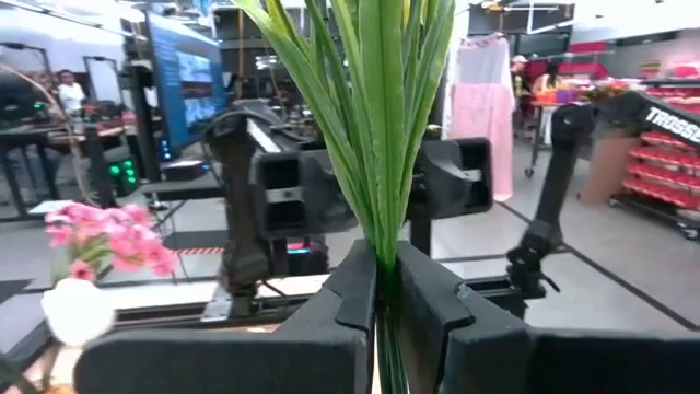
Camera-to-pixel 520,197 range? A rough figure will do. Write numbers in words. four hundred twenty-eight centimetres
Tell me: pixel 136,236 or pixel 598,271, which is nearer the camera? pixel 136,236
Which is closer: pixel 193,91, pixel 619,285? pixel 193,91
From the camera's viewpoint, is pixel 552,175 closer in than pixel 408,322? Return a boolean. false
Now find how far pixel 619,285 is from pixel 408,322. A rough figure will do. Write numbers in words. three hundred two centimetres
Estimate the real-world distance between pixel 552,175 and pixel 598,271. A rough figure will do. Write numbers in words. two hundred forty-nine centimetres
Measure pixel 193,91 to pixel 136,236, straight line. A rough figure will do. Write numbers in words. one hundred eight centimetres
